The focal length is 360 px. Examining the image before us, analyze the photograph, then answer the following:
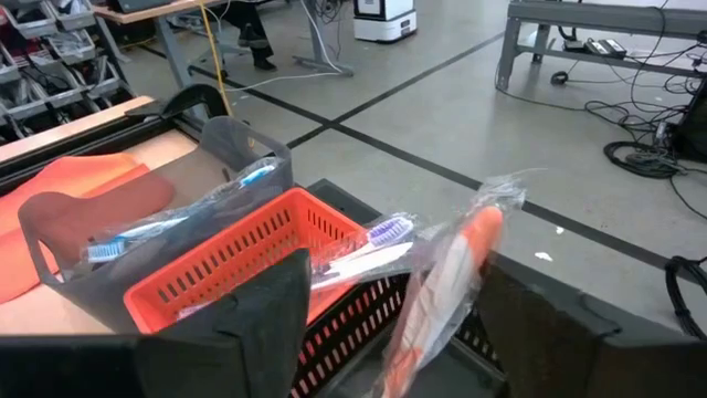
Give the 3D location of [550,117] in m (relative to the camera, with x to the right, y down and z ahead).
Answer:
(1.174, -0.497, 2.130)

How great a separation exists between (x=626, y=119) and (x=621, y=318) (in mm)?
2529

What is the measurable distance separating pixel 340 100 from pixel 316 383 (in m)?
2.476

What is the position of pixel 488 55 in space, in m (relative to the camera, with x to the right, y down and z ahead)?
(1.114, -1.205, 2.958)

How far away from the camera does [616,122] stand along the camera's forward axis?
2.028 m

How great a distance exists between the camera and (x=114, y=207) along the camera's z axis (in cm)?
33.4

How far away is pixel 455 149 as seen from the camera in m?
1.964

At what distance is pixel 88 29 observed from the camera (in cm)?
166.2

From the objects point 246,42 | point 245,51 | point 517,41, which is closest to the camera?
point 517,41

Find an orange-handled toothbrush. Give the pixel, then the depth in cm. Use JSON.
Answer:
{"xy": [443, 275], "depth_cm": 9.7}

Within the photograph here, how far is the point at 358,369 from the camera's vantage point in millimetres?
241

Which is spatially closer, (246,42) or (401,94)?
(401,94)

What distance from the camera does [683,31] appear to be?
1.725 metres

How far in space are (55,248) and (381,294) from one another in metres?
0.269

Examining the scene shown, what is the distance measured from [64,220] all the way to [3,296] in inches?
3.96

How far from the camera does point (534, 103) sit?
2277 millimetres

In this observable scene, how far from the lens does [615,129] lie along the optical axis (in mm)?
1971

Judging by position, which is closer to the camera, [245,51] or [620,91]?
[620,91]
